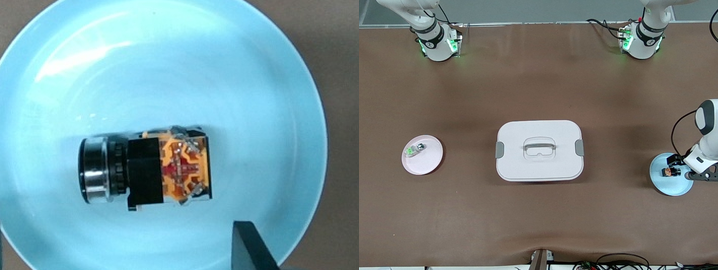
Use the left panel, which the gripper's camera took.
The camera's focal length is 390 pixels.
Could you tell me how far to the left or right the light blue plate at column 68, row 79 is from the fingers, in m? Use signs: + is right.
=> -0.031
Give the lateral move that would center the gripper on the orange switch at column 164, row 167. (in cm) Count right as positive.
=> 2.2
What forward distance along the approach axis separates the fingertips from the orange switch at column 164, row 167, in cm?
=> 3.7
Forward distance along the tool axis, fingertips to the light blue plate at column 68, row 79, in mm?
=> 63
